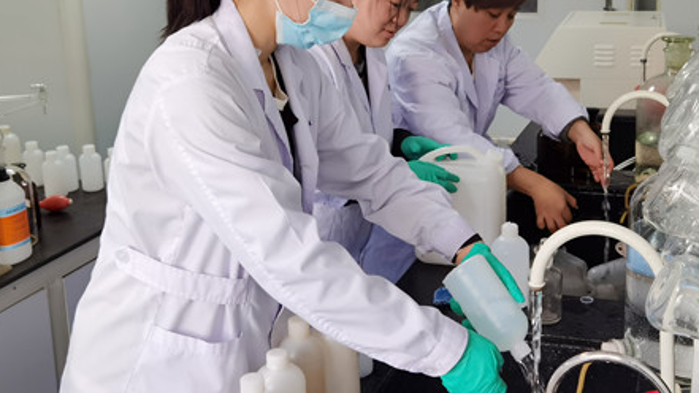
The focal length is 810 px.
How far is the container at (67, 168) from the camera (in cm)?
246.6
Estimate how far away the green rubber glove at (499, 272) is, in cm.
122.0
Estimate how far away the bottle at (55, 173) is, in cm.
241.1
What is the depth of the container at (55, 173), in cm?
241.1
